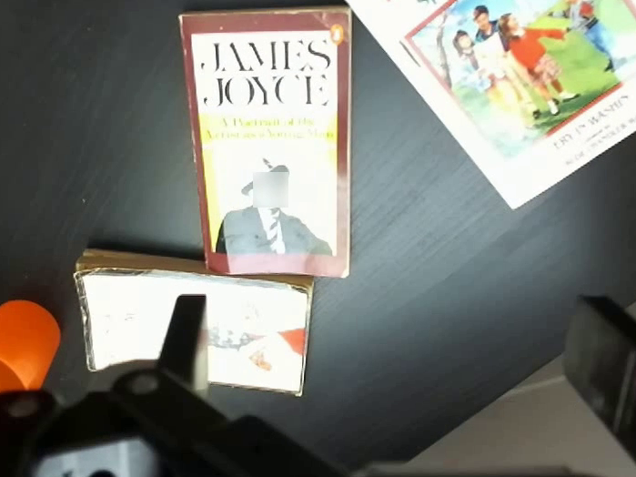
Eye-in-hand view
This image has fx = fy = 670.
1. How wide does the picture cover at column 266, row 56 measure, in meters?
0.105 meters.
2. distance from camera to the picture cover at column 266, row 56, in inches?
16.9 inches.
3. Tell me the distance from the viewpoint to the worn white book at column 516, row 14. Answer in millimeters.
392 millimeters.
